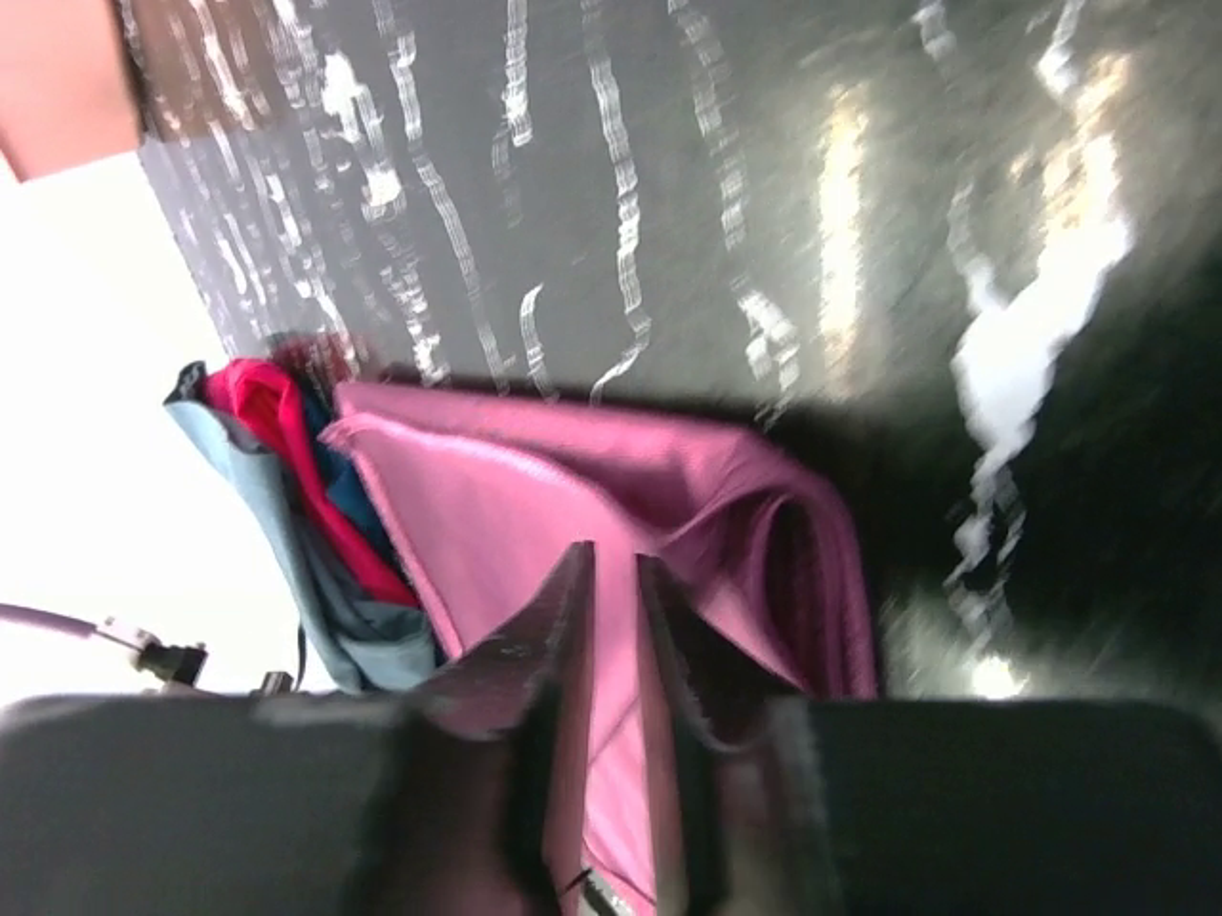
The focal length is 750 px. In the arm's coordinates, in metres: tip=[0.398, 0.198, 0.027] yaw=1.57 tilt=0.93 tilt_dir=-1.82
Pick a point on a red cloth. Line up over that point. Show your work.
Red cloth: at (252, 390)
Spot straight below the gripper: (636, 548)
Error right in the picture ≈ -0.312 m
Error up in the picture ≈ -0.111 m (as if seen from straight overhead; perspective puts the point's pixel above the landing spot)
Picture right, in the arm's axes = (cos(yaw), sin(yaw)) = (cos(1.57), sin(1.57)) = (0.001, 1.000)
Picture up, in the arm's axes = (-sin(yaw), cos(yaw)) = (-1.000, 0.001)
Move = error right × picture right + error up × picture up = -0.312 × (0.001, 1.000) + (-0.111) × (-1.000, 0.001) = (0.111, -0.312) m
Goal = tip + move = (0.398, 0.198) + (0.111, -0.312) = (0.509, -0.114) m
Length of the move = √(0.111² + (-0.312)²) = 0.331 m
Lined up before moving (within 0.02 m)? 0.331 ≥ 0.02, so no
